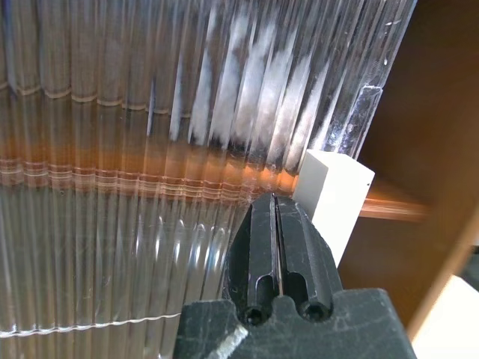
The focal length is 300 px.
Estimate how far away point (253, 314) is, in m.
0.068
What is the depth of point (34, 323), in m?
0.169
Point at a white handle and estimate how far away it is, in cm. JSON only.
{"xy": [331, 196], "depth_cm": 10.0}
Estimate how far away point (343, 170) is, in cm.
9.7
